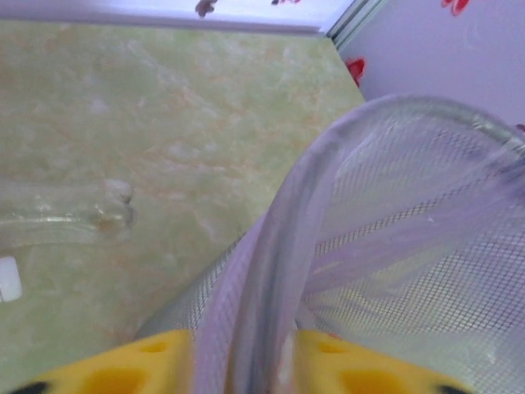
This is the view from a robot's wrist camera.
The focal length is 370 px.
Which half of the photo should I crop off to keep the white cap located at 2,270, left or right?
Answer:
Right
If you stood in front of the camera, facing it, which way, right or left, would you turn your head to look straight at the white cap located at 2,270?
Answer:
Right
